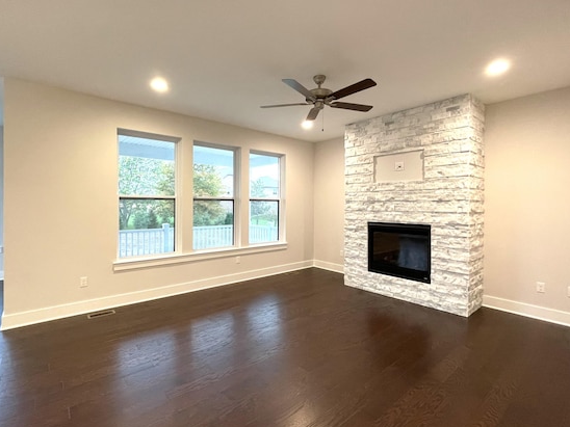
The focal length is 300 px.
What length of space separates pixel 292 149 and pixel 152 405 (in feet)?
16.1

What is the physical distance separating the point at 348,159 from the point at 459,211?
6.09 feet

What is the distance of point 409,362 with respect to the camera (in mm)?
2659

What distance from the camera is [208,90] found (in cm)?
349

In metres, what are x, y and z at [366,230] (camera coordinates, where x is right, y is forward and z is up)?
(1.30, 4.80, -0.26)

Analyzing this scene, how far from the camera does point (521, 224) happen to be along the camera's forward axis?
3.82m

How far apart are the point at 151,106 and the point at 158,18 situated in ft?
7.14

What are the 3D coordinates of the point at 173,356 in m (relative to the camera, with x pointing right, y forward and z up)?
(-1.01, 2.64, -1.29)

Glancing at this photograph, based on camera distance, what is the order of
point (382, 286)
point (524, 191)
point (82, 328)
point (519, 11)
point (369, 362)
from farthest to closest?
point (382, 286) > point (524, 191) > point (82, 328) > point (369, 362) > point (519, 11)

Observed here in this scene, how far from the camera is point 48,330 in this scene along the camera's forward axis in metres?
3.09

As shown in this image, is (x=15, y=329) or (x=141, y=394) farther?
(x=15, y=329)

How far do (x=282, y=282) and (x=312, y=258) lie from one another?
4.92 feet

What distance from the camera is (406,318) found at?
369 cm

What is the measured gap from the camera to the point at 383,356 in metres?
2.75

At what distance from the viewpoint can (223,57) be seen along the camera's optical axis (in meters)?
2.70

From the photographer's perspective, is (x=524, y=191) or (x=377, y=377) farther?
(x=524, y=191)

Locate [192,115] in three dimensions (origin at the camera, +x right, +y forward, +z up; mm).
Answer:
(-1433, 4486, 1516)

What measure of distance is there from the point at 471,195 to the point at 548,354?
5.81 feet

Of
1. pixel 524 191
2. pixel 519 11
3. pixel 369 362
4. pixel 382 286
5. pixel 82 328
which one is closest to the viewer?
pixel 519 11

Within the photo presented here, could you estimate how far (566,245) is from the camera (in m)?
3.54

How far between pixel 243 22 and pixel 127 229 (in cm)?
322

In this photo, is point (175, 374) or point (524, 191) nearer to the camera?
point (175, 374)

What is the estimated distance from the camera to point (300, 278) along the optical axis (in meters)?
5.45
